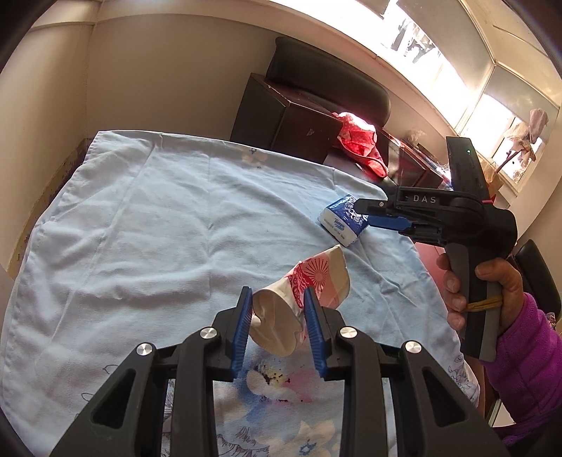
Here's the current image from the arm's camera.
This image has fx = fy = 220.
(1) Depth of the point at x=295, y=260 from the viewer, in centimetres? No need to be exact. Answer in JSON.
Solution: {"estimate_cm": 22}
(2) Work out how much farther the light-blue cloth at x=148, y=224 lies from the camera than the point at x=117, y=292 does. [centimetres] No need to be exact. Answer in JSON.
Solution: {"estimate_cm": 5}
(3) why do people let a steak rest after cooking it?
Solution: resting helps the meat hold on to more of its juices when you cut it.
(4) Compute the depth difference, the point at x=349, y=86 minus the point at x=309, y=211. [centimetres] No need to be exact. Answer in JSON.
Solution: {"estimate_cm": 63}
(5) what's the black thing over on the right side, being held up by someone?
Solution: a handheld gripper
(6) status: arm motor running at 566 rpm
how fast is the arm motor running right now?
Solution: the arm motor is running at 566 rpm.
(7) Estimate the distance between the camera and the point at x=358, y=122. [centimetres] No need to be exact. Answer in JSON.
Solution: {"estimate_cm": 84}
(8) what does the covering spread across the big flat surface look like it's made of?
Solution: it looks like it's made of fabric.
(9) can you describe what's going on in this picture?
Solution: a light blue cloth with some printed patterns is spread over a flat surface, with a curled red and white item and a small blue and white item lying on it. on the right, a hand with a purple sleeve is holding a black handheld gripper near the blue and white item. there's dark furniture with something red on it in the background, and windows at the upper right.
